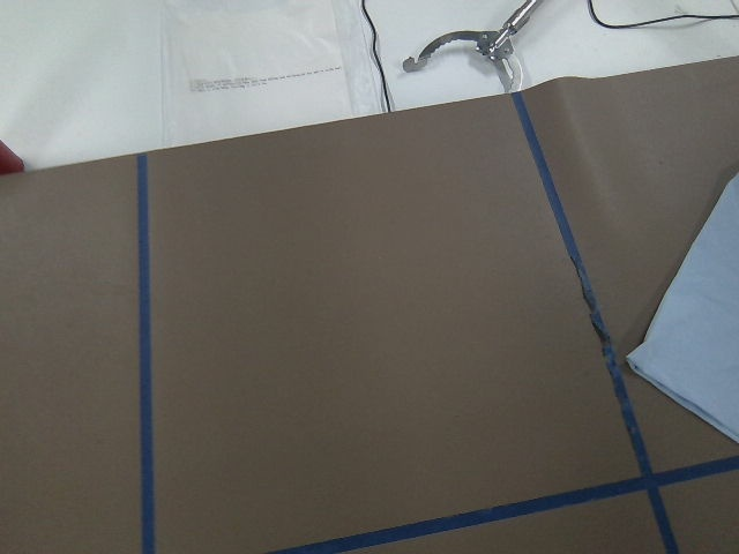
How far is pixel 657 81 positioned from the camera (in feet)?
1.928

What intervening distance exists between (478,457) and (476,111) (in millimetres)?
353

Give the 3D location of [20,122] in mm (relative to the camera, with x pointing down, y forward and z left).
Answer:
(-206, 699, 457)

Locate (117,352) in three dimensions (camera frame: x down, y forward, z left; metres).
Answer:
(0.065, 0.480, 0.226)

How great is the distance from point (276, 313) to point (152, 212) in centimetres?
16.6

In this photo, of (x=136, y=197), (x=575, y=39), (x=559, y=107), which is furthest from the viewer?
(x=575, y=39)

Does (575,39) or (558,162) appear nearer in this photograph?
(558,162)

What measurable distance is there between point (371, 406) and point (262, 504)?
0.117 meters

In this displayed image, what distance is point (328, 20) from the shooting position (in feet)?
2.495

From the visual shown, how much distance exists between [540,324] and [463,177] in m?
0.167

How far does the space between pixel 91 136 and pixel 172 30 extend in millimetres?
197

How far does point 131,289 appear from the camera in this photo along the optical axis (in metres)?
0.502

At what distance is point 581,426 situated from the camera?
0.454 meters

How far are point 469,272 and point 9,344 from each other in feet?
1.392

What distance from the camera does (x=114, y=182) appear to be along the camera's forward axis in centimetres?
54.3

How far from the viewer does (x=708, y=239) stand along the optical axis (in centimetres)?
51.5

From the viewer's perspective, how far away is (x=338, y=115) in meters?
0.697

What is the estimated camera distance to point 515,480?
438 mm

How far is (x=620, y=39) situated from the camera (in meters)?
0.748

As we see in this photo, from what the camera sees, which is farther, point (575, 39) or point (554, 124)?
point (575, 39)

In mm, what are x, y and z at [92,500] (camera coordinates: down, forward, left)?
(179, 435, 225)

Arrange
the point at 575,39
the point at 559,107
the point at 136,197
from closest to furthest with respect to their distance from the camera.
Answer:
the point at 136,197
the point at 559,107
the point at 575,39

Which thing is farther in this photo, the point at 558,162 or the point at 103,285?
the point at 558,162
